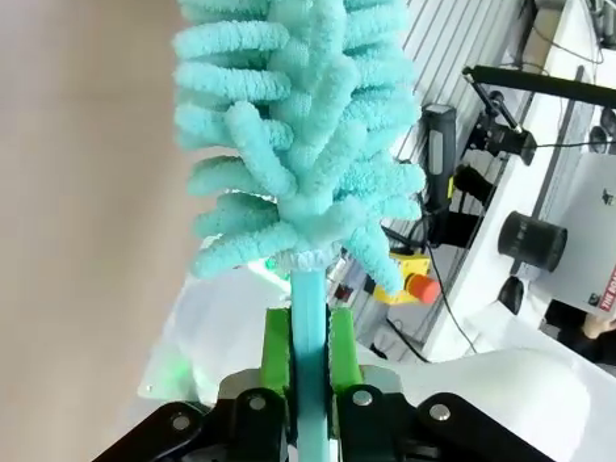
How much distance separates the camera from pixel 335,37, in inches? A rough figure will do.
Somewhere near 4 inches.
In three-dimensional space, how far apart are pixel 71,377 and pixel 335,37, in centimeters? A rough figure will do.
My estimate is 29 centimeters.
